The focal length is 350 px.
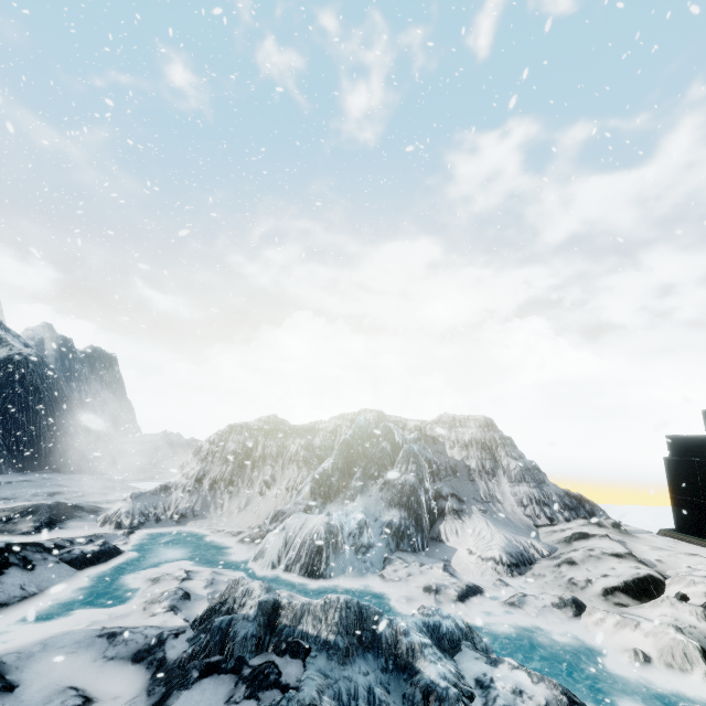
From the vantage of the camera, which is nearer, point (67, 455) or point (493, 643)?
point (493, 643)

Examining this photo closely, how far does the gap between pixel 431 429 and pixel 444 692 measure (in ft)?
53.2

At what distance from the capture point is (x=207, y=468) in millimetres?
18562

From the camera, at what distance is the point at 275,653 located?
5.59 metres

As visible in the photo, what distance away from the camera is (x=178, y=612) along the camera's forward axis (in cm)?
769

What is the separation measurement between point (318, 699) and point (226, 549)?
9350 millimetres

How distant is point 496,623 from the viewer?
8352 millimetres

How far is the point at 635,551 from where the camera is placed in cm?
1130

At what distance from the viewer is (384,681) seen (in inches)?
214

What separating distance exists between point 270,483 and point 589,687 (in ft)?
47.4

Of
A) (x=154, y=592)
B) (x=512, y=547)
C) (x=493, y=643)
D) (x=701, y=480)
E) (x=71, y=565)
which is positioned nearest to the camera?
(x=493, y=643)

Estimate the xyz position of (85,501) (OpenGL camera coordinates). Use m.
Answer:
(-14.53, -8.06, -19.17)

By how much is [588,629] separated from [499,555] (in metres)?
3.52

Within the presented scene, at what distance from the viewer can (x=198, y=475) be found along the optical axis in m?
17.9

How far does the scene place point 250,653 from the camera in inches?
220

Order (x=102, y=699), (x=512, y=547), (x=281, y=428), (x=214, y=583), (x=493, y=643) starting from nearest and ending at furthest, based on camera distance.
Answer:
(x=102, y=699) → (x=493, y=643) → (x=214, y=583) → (x=512, y=547) → (x=281, y=428)

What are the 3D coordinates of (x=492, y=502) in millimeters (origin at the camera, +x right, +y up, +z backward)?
(6272, -6719, -15867)

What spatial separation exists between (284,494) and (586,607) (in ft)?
41.6

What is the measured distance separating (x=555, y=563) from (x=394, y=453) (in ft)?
26.3

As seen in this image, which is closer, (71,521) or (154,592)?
(154,592)

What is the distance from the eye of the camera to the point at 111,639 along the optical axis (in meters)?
6.54

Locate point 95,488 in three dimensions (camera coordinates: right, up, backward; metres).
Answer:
(-16.74, -8.78, -22.94)

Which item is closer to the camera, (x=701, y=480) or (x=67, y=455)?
(x=701, y=480)
